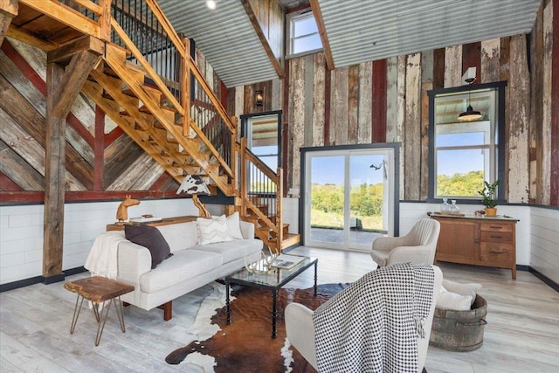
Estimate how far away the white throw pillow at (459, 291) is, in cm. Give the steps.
Endpoints: (443, 279), (475, 295)
Real size ≈ 32.9 cm
Size in pixels = √((475 - 443)² + (295 - 279)²) = 36 px
Focal length ≈ 280 px
Depth = focal length × real size / size in pixels = 280 × 32.9 / 36 = 255.9 cm
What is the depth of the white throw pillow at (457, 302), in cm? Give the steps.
Endpoints: (437, 298), (472, 305)
Real size ≈ 29.1 cm
Size in pixels = √((472 - 437)² + (305 - 298)²) = 36 px
Depth = focal length × real size / size in pixels = 280 × 29.1 / 36 = 226.3 cm
